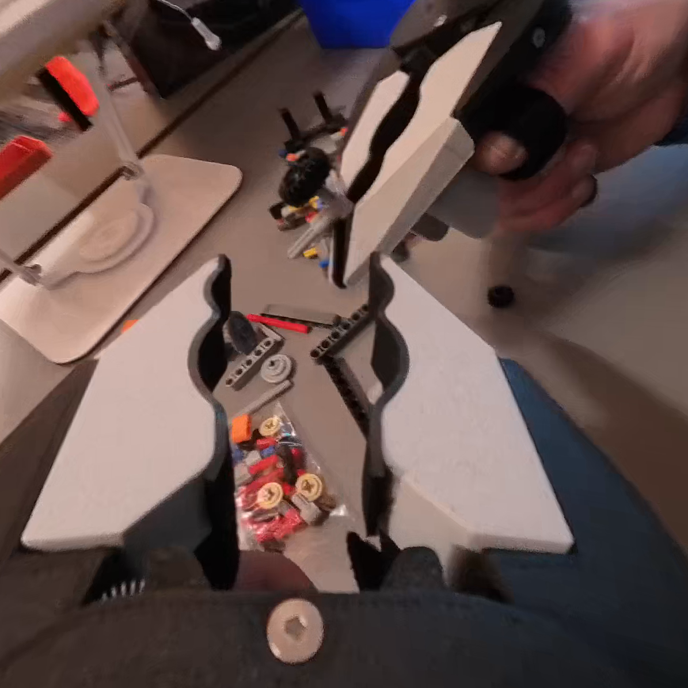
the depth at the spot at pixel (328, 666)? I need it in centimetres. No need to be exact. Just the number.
5
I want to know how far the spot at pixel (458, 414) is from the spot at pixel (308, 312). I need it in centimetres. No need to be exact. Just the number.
21
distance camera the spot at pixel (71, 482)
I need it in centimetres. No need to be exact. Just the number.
7
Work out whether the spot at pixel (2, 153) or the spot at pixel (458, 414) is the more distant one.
spot at pixel (2, 153)
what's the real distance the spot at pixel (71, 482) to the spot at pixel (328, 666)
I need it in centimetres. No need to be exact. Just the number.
4
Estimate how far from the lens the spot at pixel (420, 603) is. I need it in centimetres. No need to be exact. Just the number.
5
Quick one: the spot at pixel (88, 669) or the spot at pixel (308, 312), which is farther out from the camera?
spot at pixel (308, 312)
